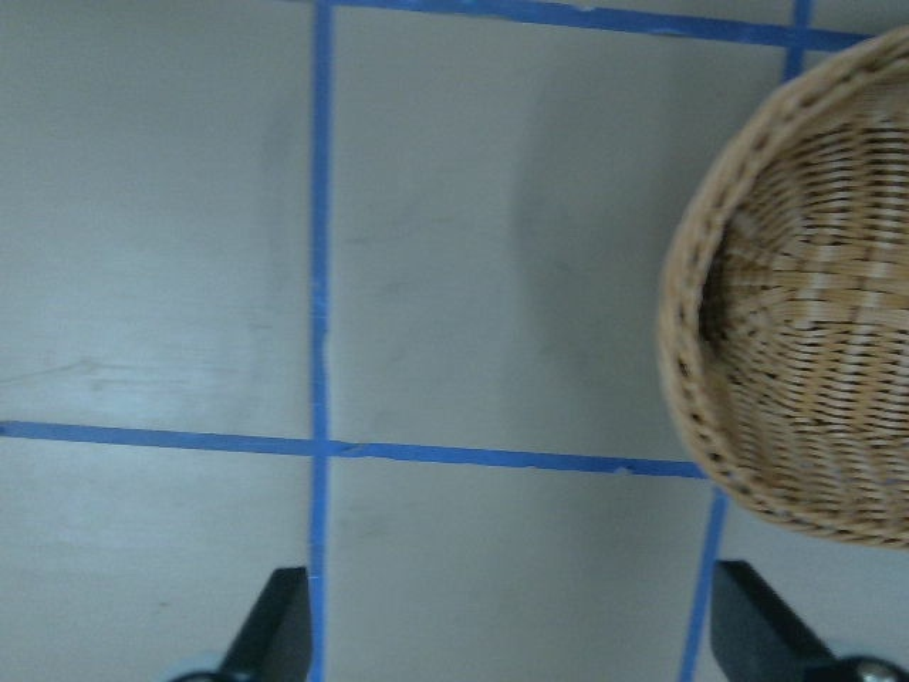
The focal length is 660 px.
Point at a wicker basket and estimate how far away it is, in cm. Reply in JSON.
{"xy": [784, 313], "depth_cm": 35.3}
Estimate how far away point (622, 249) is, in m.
0.352
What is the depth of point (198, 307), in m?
0.352
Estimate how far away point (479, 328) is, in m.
0.361
